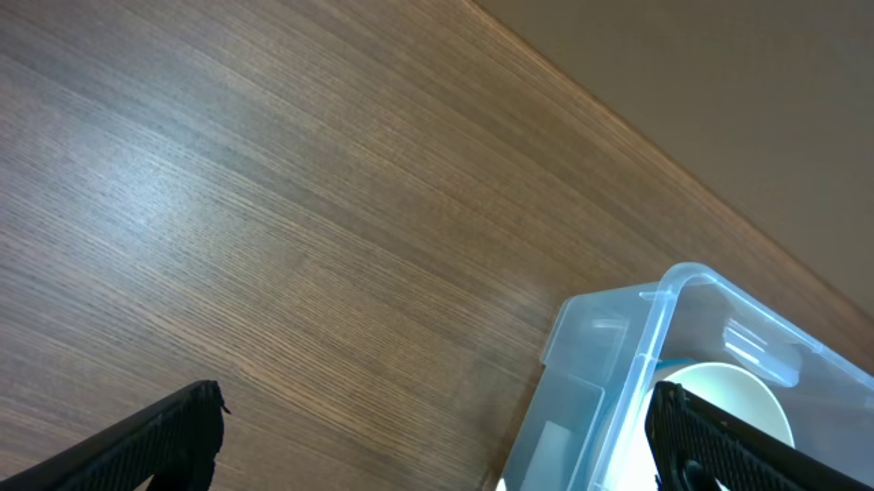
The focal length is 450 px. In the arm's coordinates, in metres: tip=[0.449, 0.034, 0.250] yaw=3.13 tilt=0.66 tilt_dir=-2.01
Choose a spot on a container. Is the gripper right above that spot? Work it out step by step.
Container: at (687, 318)
Going straight down, the gripper lands at: (332, 334)
Error right in the image ≈ 0.256 m
Error up in the image ≈ 0.014 m
Image right, in the arm's axes = (cos(yaw), sin(yaw)) = (cos(3.13), sin(3.13)) = (-1.000, 0.012)
Image up, in the arm's axes = (-sin(yaw), cos(yaw)) = (-0.012, -1.000)
Move = error right × image right + error up × image up = 0.256 × (-1.000, 0.012) + 0.014 × (-0.012, -1.000) = (-0.256, -0.011) m
New position = tip + move = (0.449, 0.034) + (-0.256, -0.011) = (0.193, 0.023) m
Distance to move = √((-0.256)² + (-0.011)²) = 0.256 m
Lined up (within 0.02 m)? 0.256 ≥ 0.02, so no
